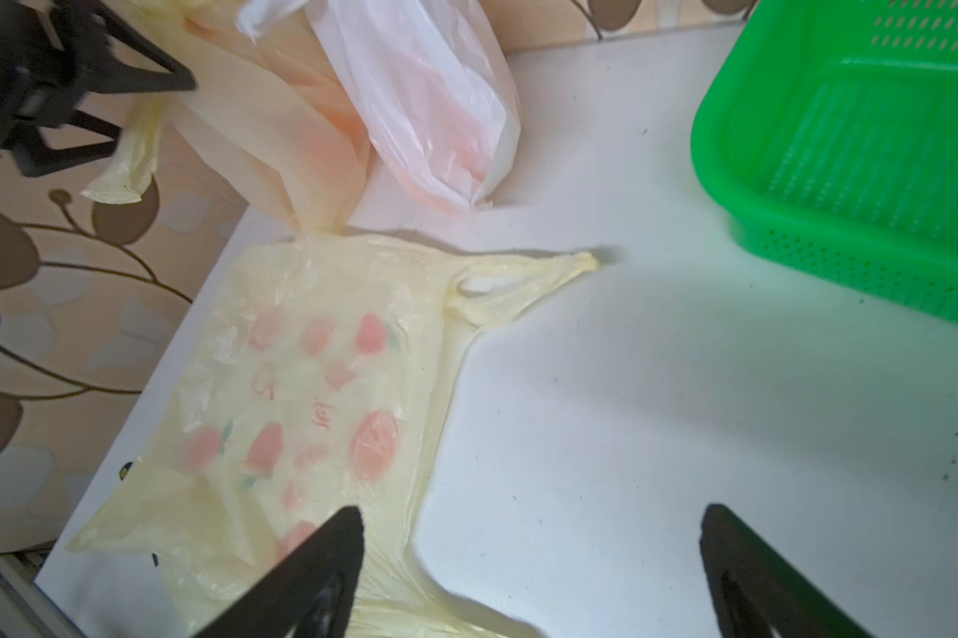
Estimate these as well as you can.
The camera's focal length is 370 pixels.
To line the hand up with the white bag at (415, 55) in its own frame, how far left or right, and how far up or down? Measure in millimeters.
left by 95 and up by 135
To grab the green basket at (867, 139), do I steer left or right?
right
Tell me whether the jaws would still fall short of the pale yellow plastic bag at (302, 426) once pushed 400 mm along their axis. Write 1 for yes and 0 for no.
0
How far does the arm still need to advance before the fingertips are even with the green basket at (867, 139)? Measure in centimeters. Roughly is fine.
27
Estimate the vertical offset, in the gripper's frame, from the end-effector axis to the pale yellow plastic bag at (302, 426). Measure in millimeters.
down by 163
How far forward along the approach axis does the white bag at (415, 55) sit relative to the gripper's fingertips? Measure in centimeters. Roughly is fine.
30
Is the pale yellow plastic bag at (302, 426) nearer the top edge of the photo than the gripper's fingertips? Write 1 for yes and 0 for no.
1
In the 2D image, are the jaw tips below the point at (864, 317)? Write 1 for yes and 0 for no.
1
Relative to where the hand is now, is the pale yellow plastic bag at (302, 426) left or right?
left
